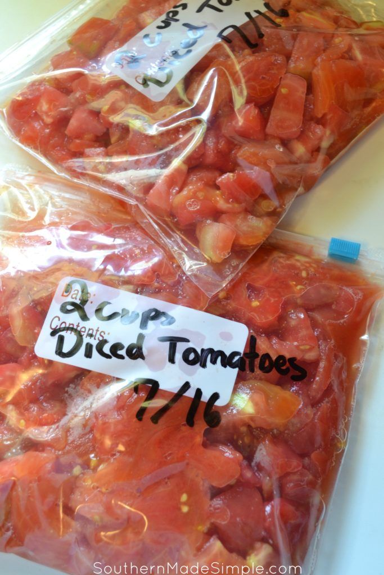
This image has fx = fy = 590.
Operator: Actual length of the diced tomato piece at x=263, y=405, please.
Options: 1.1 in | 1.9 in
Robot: 1.1 in
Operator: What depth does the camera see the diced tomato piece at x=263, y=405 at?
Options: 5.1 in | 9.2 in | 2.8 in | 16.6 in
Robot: 9.2 in
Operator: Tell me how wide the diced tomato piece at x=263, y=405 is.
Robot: 0.7 in
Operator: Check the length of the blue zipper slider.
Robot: 0.6 in
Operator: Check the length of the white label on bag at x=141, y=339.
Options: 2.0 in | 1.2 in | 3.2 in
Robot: 3.2 in
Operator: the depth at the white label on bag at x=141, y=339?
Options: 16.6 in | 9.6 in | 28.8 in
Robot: 9.6 in
